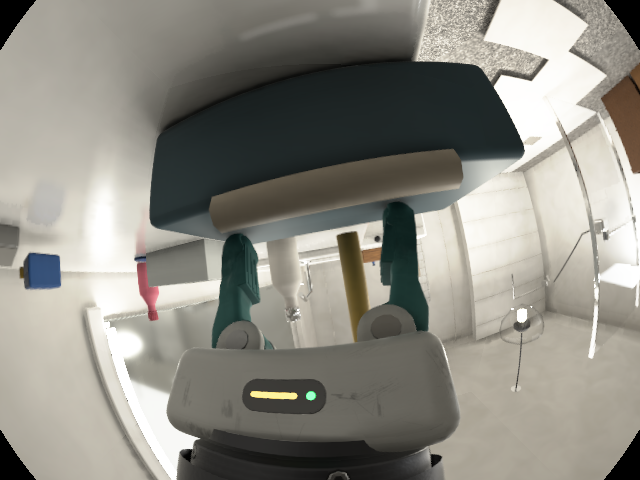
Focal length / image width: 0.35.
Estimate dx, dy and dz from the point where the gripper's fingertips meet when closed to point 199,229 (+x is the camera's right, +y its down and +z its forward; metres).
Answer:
(-0.054, -0.001, -0.029)

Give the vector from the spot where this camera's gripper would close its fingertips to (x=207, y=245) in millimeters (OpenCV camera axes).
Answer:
(-188, 14, 223)

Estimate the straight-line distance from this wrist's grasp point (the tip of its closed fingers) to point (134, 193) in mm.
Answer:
147

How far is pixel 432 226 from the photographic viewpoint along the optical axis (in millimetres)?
3309

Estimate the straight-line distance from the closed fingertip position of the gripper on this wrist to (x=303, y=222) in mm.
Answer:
9

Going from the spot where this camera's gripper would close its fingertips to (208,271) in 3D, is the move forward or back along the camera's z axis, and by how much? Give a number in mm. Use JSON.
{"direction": "forward", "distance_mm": 213}

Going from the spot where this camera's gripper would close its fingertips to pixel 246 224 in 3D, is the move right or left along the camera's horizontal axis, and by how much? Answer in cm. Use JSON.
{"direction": "left", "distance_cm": 1.8}

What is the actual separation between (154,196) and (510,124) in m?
0.147

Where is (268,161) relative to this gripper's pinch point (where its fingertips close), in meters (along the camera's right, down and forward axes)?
(-0.014, -0.021, -0.055)

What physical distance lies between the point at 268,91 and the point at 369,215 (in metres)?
0.088

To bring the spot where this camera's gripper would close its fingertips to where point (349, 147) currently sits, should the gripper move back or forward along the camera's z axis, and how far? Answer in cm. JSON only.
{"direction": "back", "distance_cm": 5.9}

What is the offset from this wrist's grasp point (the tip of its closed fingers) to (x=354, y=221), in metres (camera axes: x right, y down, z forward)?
(0.024, -0.008, 0.019)

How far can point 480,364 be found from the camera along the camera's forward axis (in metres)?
2.036

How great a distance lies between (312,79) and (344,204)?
0.176ft

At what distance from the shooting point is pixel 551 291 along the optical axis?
2340mm

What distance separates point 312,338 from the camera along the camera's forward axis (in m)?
3.065

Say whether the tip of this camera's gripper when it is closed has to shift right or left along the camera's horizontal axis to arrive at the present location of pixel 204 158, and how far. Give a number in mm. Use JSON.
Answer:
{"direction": "left", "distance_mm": 41}

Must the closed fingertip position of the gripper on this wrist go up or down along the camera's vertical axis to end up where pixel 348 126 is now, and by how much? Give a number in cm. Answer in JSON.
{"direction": "up", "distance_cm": 3.2}

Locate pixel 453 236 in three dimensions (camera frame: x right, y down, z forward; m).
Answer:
(2.193, -0.058, 3.234)

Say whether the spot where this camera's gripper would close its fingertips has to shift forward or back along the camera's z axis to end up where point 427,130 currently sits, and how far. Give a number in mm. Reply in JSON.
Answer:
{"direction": "back", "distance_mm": 62}
